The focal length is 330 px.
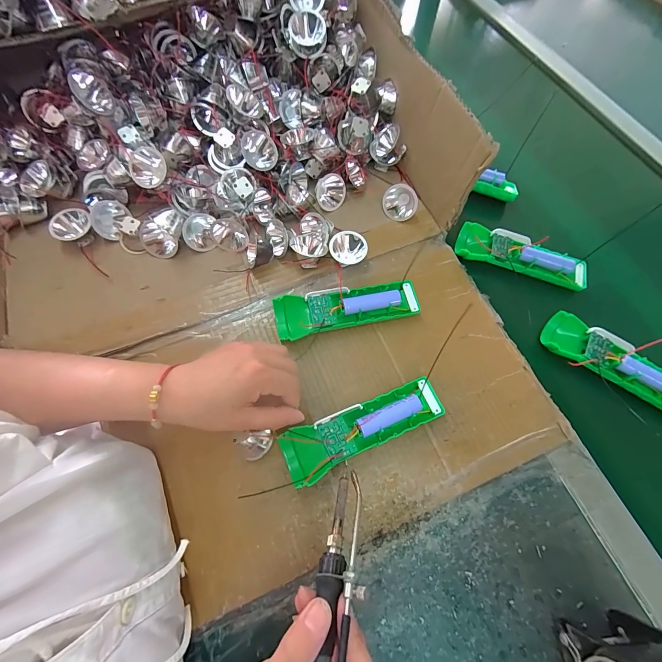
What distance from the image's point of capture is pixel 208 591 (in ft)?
0.901

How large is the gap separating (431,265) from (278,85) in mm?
292

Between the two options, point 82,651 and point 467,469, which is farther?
point 467,469

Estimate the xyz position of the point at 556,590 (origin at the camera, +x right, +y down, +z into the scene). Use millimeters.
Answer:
(195, 224, 282)

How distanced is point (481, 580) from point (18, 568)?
0.331m

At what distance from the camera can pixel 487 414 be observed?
0.339 meters

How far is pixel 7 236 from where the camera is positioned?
0.365m

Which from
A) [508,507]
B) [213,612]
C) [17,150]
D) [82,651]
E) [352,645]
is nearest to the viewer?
[82,651]

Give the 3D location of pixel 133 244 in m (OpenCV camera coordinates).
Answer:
(-0.230, -0.101, 0.380)

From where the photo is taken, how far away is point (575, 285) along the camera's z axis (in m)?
0.388

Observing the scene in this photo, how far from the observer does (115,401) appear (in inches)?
9.59

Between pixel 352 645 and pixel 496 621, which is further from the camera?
pixel 496 621

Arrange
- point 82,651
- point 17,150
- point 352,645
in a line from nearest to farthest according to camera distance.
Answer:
point 82,651
point 352,645
point 17,150

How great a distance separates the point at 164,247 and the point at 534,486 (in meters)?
0.466

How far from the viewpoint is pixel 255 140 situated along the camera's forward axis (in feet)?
1.228

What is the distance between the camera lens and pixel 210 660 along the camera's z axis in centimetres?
26.2

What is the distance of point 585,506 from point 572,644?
0.108 m

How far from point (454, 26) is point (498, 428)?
1274 mm

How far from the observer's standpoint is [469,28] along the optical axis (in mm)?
1008

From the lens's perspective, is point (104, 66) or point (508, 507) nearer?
point (508, 507)

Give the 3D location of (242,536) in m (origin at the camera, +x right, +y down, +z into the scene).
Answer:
(-0.080, 0.185, 0.293)

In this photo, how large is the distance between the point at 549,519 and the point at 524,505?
23mm

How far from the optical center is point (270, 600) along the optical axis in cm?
28.0
